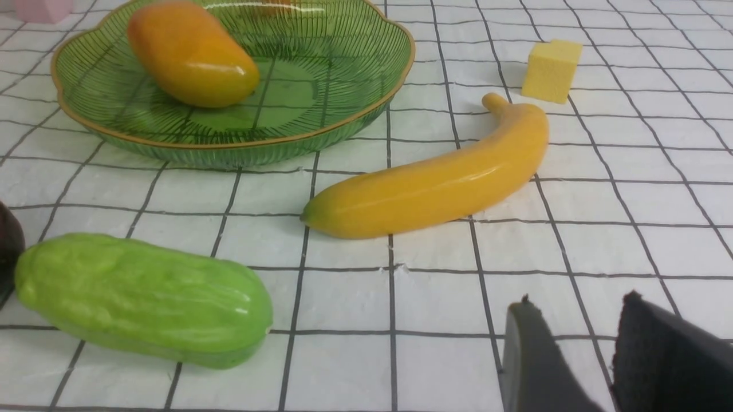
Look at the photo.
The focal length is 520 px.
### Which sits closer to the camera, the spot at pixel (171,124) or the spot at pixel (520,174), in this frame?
the spot at pixel (520,174)

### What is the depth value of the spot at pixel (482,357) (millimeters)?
247 millimeters

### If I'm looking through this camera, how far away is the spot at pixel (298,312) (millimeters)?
262 millimeters

